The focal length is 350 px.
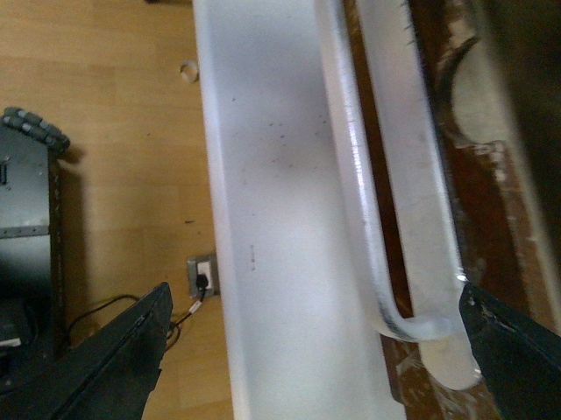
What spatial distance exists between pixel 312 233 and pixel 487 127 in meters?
0.164

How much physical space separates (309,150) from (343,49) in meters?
0.177

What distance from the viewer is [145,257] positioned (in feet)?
3.181

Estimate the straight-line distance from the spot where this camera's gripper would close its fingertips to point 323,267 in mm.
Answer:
202

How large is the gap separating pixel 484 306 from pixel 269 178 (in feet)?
0.742

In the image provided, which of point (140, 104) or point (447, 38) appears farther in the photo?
point (140, 104)

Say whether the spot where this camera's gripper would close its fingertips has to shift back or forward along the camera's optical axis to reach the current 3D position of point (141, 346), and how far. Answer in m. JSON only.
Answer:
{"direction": "back", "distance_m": 0.019}

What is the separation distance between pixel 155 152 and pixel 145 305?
3.336 feet

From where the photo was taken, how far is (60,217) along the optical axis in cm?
87.0

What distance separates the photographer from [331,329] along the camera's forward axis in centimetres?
29.0

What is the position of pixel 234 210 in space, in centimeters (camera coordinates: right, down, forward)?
(-3.8, -0.3, 28.4)

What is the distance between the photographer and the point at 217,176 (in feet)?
0.946

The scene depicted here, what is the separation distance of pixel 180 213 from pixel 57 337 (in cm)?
43.2

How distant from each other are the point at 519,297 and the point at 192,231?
0.978m

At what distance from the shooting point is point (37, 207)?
76.1cm

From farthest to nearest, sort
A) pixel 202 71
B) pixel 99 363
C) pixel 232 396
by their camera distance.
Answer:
pixel 202 71 → pixel 232 396 → pixel 99 363

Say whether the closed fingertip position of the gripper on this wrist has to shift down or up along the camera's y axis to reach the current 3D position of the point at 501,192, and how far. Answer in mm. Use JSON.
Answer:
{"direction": "up", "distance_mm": 30}

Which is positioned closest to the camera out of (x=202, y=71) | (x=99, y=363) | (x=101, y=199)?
(x=99, y=363)

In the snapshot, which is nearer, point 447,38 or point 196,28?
point 447,38

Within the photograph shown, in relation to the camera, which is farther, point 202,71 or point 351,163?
point 202,71

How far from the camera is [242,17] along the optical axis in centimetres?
32.5

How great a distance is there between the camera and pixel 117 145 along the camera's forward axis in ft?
3.221

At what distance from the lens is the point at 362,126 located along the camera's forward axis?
0.139m

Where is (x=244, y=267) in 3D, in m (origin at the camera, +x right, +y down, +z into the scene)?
(-0.029, 0.042, 0.277)

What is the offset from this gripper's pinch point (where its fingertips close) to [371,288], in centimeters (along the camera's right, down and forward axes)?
(2.6, 0.5, 2.8)

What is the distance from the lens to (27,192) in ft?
2.498

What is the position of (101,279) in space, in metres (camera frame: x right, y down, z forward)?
(-0.472, 0.173, 0.912)
